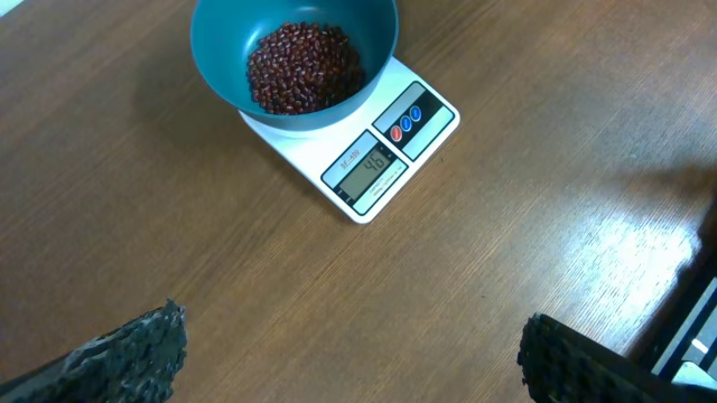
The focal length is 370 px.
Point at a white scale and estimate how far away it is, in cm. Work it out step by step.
Pixel: (360, 157)
Edge pixels: (301, 172), (400, 62)
Apparent size = √((400 − 301)² + (172 − 62)²) = 148 px
Real size ≈ 15.3 cm
Depth = focal length × real size / apparent size = 370 × 15.3 / 148 = 38.2 cm
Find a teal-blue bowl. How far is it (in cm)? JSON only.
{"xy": [232, 22], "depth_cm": 33.2}
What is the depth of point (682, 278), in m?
0.34
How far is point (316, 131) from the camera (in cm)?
33.8
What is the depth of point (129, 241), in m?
0.35
